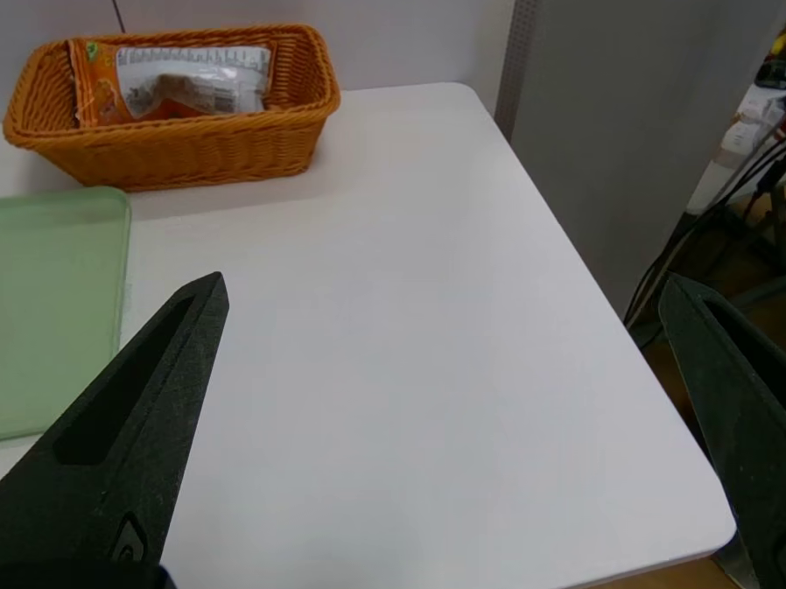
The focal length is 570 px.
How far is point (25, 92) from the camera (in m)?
0.52
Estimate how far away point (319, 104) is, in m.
0.51
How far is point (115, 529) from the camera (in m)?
0.07
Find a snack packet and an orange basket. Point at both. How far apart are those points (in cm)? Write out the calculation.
Snack packet: pixel (141, 84), depth ≈ 55.7 cm
Orange basket: pixel (235, 147), depth ≈ 53.0 cm
Offset in the image plane ≈ 12.3 cm
Depth offset = 55.7 - 53.0 = 2.7 cm
Total distance = √(offset in the image plane² + depth offset²) = √(12.3² + 2.7²) = 12.6 cm
